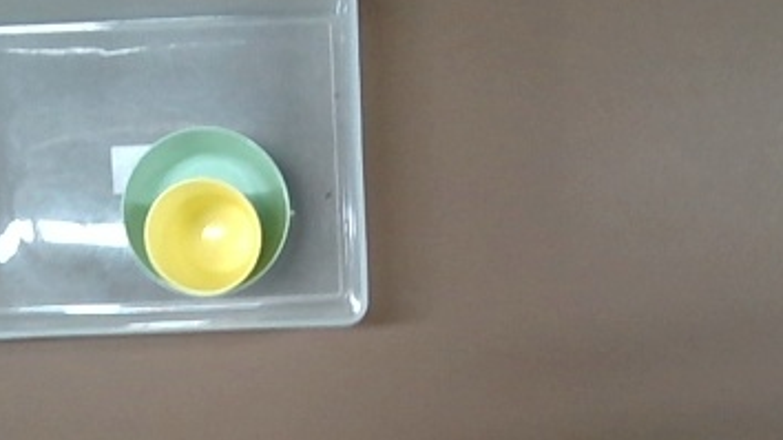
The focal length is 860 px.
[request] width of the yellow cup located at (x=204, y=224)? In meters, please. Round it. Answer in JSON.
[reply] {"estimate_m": 0.08}
